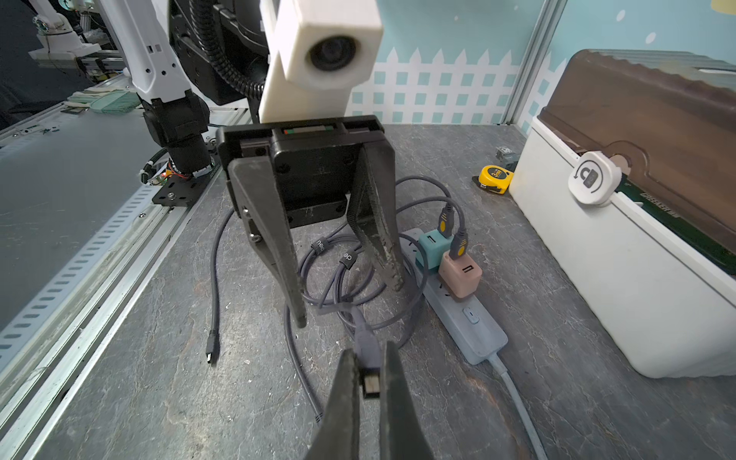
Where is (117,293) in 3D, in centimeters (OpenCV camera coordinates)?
(-31.7, 8.5, 33.2)

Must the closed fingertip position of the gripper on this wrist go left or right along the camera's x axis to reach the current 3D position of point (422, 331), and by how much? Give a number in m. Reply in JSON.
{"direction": "right", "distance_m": 0.070}

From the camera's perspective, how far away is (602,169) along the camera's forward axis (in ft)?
0.89

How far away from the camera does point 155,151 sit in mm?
571

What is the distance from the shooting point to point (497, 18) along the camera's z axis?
0.61 metres

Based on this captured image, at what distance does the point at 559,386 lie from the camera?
265 millimetres

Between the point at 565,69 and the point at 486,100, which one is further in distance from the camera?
the point at 486,100

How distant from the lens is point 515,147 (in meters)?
0.62

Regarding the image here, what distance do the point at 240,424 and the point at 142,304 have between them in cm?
19.6

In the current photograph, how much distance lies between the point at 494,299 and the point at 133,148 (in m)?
0.76

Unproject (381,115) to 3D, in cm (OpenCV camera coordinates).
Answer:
(5.6, -29.7, 76.6)

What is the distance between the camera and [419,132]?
2.175ft

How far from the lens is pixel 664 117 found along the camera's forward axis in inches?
9.43

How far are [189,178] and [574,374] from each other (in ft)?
2.07

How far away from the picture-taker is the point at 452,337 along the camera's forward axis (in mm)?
293

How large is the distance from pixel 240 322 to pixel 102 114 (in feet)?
2.58

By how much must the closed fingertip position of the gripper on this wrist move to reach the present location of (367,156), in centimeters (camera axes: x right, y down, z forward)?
(0.2, -8.7, 5.7)

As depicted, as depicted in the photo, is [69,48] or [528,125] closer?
[528,125]

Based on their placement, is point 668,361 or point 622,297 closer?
point 668,361

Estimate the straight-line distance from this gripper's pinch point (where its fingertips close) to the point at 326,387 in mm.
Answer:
201

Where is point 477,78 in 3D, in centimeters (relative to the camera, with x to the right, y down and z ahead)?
(31.5, -36.7, 70.3)

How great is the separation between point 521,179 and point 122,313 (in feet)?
1.98

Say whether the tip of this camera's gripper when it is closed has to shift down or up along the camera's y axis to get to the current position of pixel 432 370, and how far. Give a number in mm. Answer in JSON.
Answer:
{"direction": "down", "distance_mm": 97}

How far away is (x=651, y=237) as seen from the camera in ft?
0.79

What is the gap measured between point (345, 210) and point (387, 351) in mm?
119

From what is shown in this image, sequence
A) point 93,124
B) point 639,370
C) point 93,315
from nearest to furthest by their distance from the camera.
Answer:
point 639,370 → point 93,315 → point 93,124

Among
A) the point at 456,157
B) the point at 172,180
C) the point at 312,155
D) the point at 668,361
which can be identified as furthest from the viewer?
the point at 456,157
